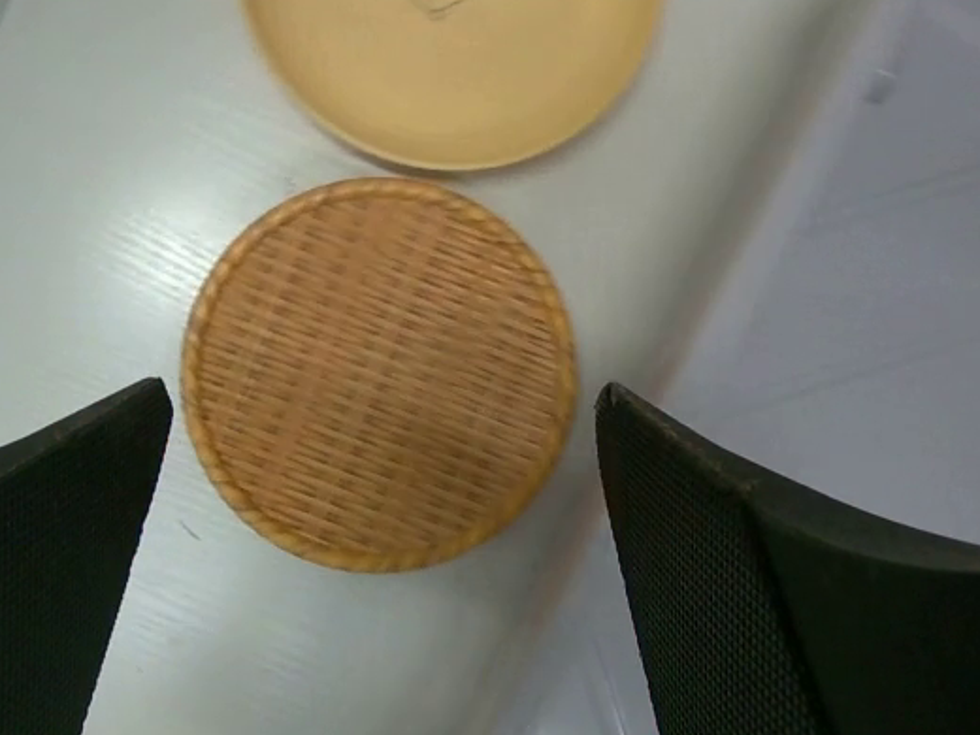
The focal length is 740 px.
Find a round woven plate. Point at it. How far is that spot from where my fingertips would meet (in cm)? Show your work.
Where the fingertips would meet: pixel (376, 393), depth ≈ 14.9 cm
Round woven plate: pixel (379, 351), depth ≈ 34.9 cm
Forward = object depth - fingertip depth = 34.9 - 14.9 = 20.0 cm
Right of the fingertips ≈ -0.7 cm
Down from the fingertips ≈ 0.3 cm
Straight-line distance = √(forward² + right² + down²) = √(20.0² + (-0.7)² + 0.3²) = 20.0 cm
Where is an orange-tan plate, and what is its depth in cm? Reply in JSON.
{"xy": [455, 6], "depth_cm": 36.0}
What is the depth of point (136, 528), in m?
0.132
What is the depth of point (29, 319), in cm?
34.5
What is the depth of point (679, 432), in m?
0.112
